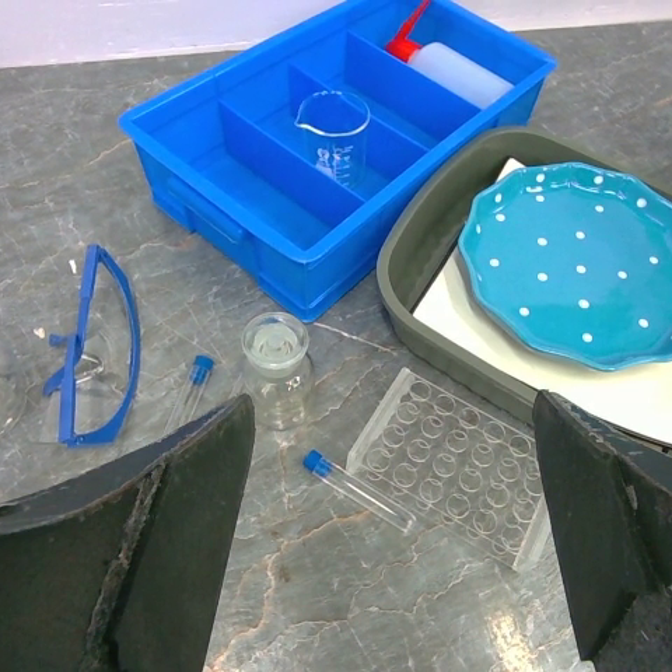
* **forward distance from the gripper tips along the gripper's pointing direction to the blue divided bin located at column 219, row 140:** 368 millimeters
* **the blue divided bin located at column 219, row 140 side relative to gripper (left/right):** left
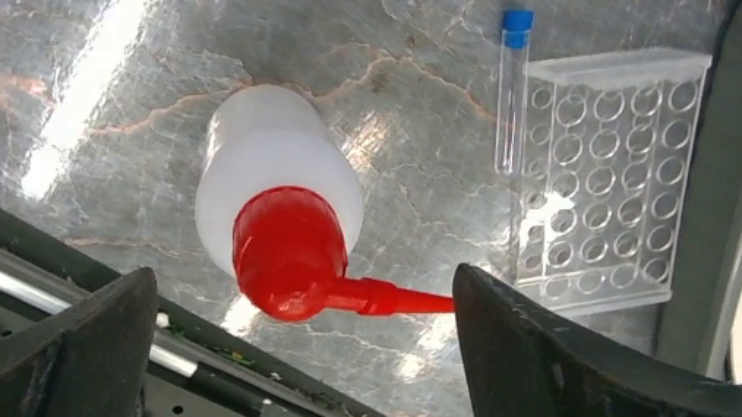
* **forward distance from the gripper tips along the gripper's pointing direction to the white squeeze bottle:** 32 millimeters
